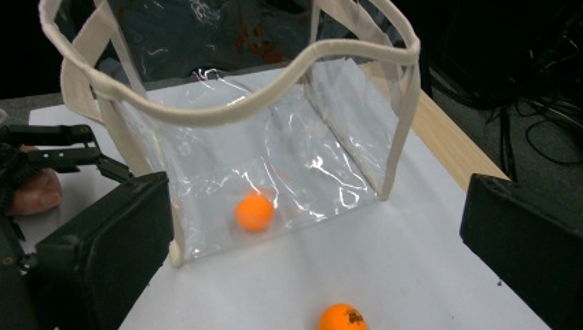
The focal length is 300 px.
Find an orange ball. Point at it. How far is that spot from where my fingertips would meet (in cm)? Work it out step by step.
Where the fingertips would meet: pixel (314, 182), depth: about 11.2 cm
Orange ball: pixel (253, 211), depth: about 30.3 cm
Ahead = object depth - fingertip depth = 30.3 - 11.2 = 19.1 cm
Right of the fingertips: about -4.6 cm
Down from the fingertips: about 4.1 cm
Straight-line distance = sqrt(ahead^2 + right^2 + down^2) = sqrt(19.1^2 + (-4.6)^2 + 4.1^2) = 20.1 cm
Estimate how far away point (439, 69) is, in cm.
149.5
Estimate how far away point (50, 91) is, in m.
1.24
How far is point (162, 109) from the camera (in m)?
0.13
